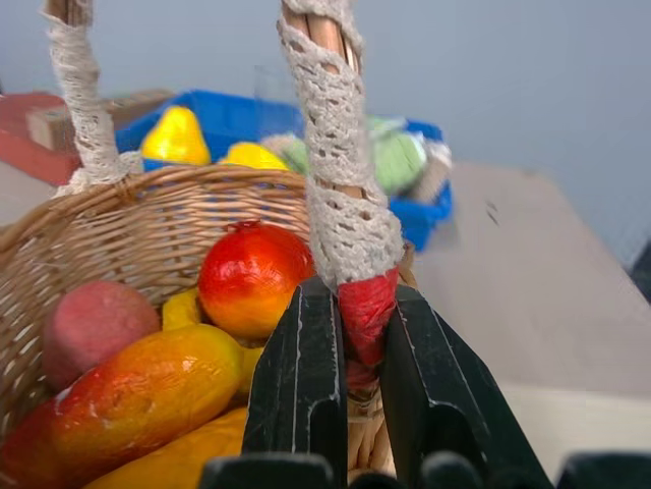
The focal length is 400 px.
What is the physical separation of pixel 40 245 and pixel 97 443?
98 millimetres

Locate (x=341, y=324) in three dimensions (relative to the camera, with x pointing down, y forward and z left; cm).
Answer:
(1.6, 7.8, -0.4)

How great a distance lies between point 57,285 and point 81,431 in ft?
0.307

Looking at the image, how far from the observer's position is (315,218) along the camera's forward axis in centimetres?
7.7

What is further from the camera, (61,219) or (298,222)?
(298,222)

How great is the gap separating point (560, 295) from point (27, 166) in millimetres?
611

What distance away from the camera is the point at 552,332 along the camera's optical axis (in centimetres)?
35.1

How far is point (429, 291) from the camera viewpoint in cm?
37.6

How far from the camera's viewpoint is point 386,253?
7.4cm

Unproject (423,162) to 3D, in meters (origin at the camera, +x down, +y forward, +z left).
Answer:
(-0.082, 0.403, -0.102)

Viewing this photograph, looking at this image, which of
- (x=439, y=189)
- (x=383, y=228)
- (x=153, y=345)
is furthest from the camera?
(x=439, y=189)

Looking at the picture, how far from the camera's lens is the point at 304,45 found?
7.1cm

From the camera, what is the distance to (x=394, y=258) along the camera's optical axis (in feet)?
0.246

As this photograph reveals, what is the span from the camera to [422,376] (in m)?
0.062

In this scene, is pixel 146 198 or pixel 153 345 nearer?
pixel 153 345

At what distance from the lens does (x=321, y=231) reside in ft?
0.251

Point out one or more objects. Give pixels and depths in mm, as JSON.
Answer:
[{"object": "red-to-yellow mango", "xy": [125, 391], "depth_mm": 163}, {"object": "round red fruit", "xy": [253, 277], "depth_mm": 213}]

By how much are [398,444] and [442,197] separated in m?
0.352
